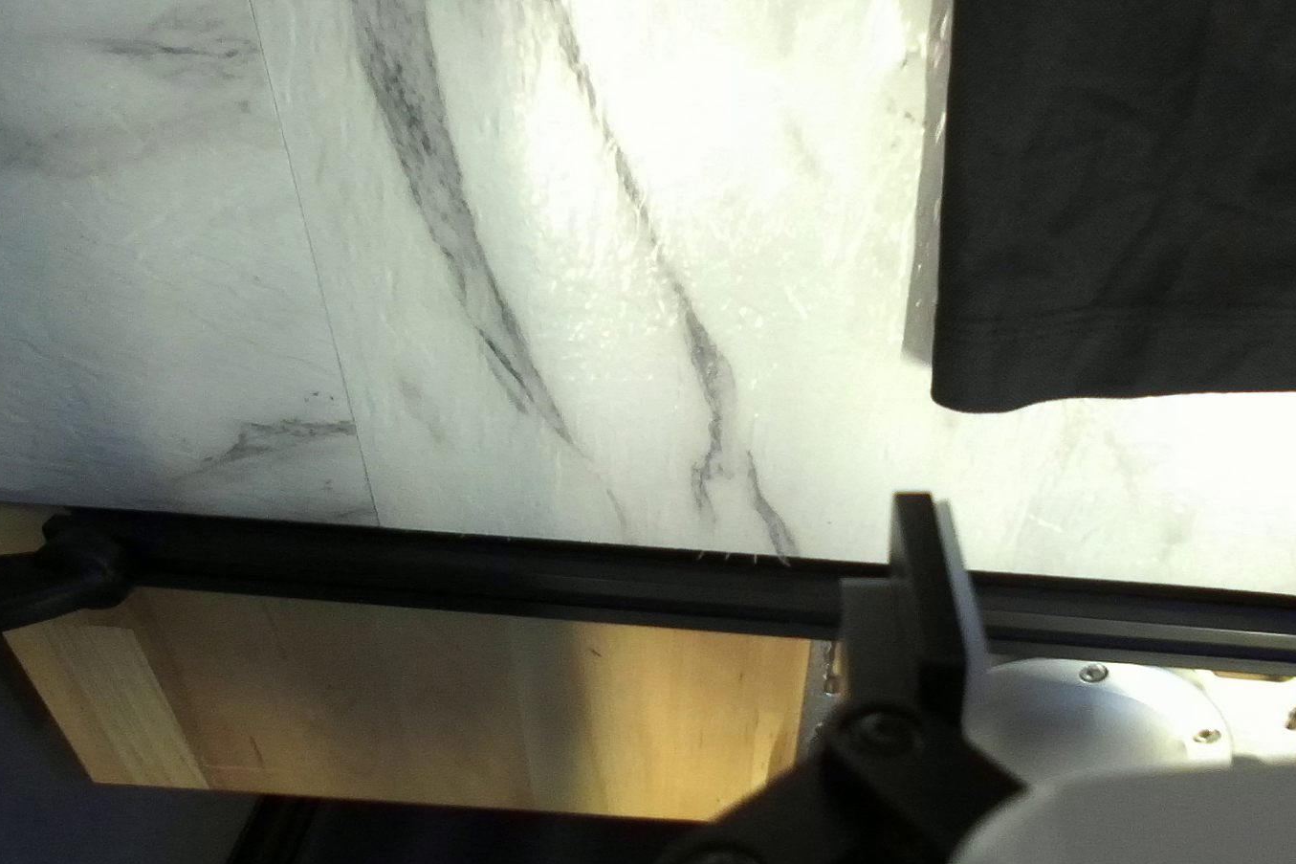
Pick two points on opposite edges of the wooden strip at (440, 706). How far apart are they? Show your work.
Physical size ≈ 28.4 cm
Opposite edges: (31, 677), (798, 733)
Apparent size = √((798 - 31)² + (733 - 677)²) = 769 px
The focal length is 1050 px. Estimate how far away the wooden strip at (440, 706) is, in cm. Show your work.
Depth = focal length · physical size / apparent size = 1050 · 28.4 / 769 = 38.8 cm
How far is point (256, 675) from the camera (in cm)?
38.3
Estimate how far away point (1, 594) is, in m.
0.30
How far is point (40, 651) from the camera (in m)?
0.38
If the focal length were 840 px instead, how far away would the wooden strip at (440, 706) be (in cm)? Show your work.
Depth = focal length · physical size / apparent size = 840 · 28.4 / 769 = 31.0 cm
